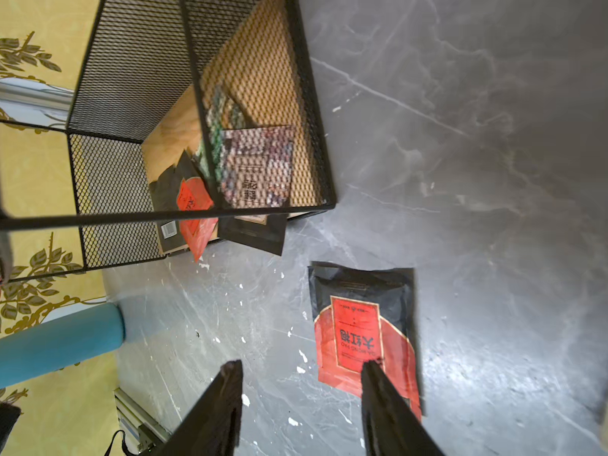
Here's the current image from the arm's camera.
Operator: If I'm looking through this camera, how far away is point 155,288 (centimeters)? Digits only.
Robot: 40.7
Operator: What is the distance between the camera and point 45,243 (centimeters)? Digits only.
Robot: 60.4
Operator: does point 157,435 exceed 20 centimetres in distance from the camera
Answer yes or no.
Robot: yes
